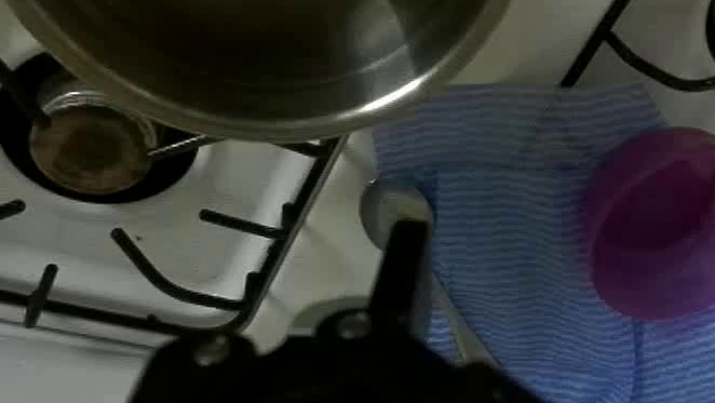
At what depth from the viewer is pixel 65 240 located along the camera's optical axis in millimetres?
487

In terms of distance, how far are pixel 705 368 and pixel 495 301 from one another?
145 millimetres

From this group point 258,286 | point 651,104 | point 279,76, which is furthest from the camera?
point 258,286

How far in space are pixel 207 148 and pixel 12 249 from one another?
0.417 ft

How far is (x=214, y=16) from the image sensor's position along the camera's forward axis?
1.065ft

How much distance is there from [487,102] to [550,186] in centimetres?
6.2

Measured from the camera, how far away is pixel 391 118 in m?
0.30

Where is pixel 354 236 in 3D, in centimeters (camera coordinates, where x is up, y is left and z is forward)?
(-2.1, 0.1, 49.1)

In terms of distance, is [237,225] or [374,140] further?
[237,225]

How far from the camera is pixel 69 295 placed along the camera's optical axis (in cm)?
51.2

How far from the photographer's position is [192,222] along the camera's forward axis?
0.49 metres

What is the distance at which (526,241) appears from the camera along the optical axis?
0.47 meters

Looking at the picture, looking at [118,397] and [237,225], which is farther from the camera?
[118,397]

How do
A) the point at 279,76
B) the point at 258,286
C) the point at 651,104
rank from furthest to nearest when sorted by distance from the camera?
1. the point at 258,286
2. the point at 651,104
3. the point at 279,76

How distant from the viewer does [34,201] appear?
46.9cm

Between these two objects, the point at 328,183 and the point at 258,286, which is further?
the point at 258,286

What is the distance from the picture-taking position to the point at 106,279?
19.97 inches

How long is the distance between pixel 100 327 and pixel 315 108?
0.28 meters

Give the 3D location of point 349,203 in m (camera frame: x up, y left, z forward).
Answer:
(-0.001, 0.004, 0.477)

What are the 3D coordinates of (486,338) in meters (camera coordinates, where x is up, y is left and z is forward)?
(-0.086, -0.081, 0.496)

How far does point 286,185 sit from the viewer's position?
47.6cm

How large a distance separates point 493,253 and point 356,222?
0.08m

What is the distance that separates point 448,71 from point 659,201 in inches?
9.18
